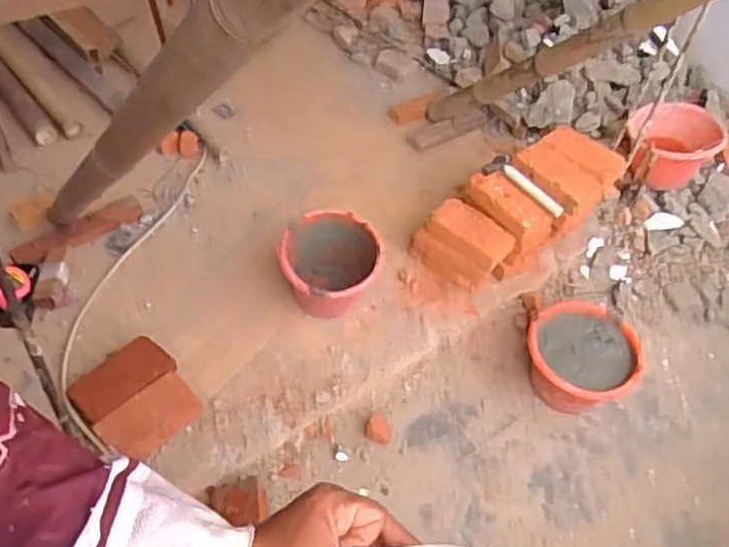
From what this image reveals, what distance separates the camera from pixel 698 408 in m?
1.726

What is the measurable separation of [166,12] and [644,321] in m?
1.629

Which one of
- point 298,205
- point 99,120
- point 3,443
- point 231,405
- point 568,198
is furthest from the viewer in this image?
point 99,120

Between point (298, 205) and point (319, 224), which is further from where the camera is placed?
point (298, 205)

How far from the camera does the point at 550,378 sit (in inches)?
61.39

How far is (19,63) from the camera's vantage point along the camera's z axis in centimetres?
228.0

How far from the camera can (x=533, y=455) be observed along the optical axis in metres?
1.610

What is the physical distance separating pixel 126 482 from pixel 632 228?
6.185ft

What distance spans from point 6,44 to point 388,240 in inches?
59.14

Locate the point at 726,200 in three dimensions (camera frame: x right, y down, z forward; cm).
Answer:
(109.5, -22.3, 217.3)

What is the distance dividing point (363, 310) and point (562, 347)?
0.476m

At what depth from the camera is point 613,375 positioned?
1.577 meters

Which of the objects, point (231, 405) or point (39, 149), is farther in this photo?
point (39, 149)

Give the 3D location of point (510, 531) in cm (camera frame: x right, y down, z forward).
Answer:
(29.4, 52.0, 144.2)

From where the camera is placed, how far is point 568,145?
179.9cm

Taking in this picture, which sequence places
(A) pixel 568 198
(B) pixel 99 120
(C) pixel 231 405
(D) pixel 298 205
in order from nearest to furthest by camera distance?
(C) pixel 231 405 → (A) pixel 568 198 → (D) pixel 298 205 → (B) pixel 99 120

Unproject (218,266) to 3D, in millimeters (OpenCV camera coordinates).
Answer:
(-395, -18, 1875)

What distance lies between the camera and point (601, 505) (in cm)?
154.0

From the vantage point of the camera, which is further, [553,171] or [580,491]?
[553,171]

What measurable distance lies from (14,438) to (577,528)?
4.541ft

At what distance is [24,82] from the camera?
226.7 centimetres

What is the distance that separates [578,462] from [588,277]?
0.575 m

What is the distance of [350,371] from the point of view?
1.602 meters
